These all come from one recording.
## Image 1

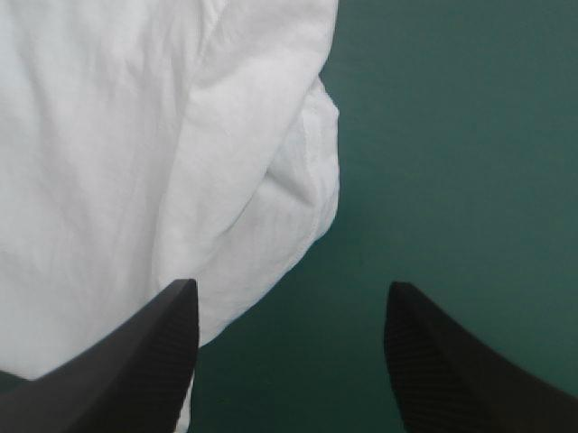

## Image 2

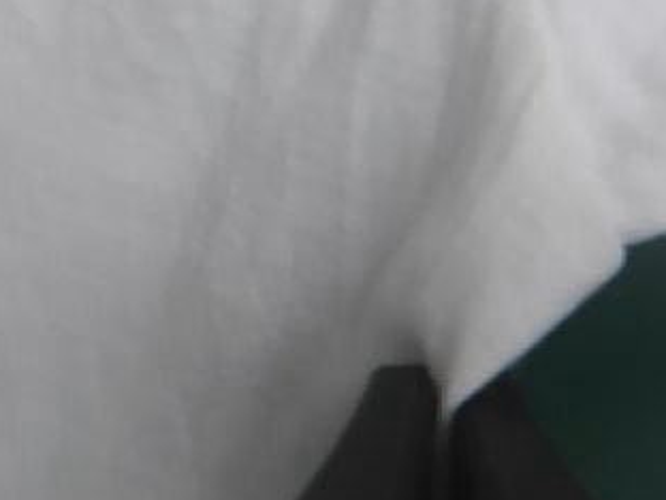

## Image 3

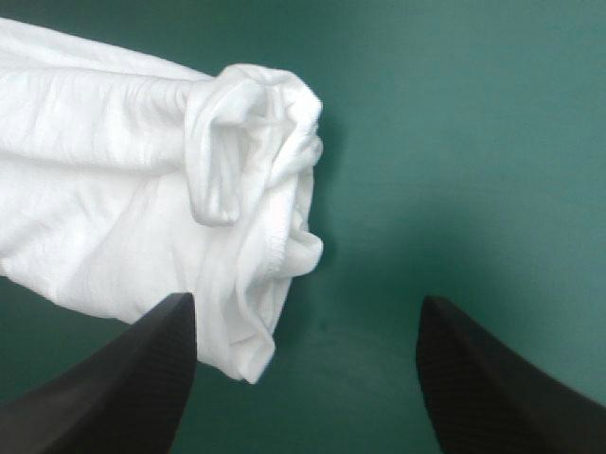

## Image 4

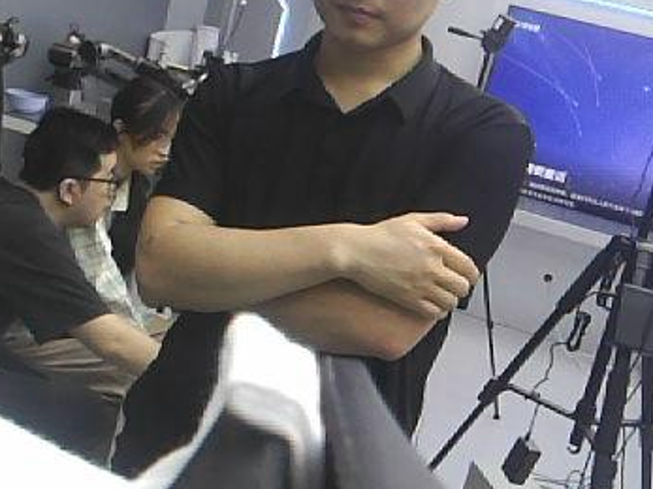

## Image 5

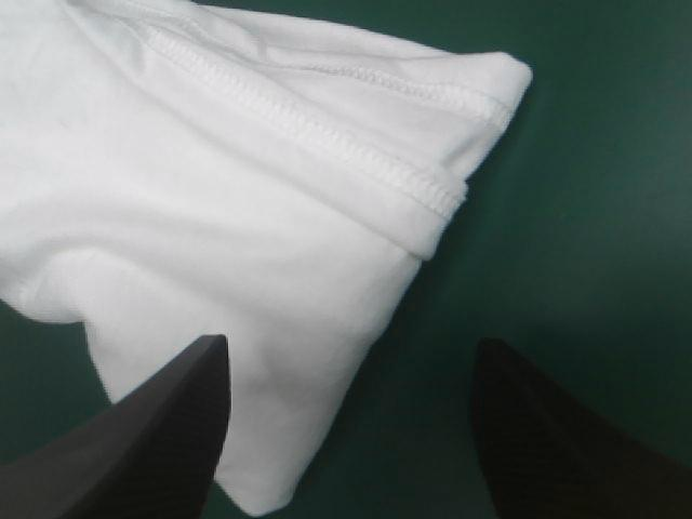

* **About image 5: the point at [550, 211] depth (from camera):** 135 millimetres
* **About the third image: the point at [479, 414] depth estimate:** 86 millimetres
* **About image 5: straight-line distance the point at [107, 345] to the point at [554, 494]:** 140 millimetres
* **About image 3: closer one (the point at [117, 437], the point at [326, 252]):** The point at [117, 437]
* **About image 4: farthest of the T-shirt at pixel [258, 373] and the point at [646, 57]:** The point at [646, 57]
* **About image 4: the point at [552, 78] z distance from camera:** 4108 millimetres
